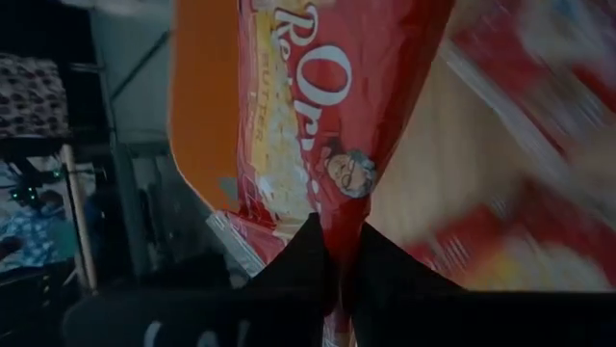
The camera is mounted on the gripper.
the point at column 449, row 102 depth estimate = 231 mm.
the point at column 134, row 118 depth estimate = 3411 mm.
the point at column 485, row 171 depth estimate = 220 mm.
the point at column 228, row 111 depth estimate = 339 mm.
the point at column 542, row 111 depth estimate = 192 mm.
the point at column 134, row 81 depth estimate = 3262 mm.
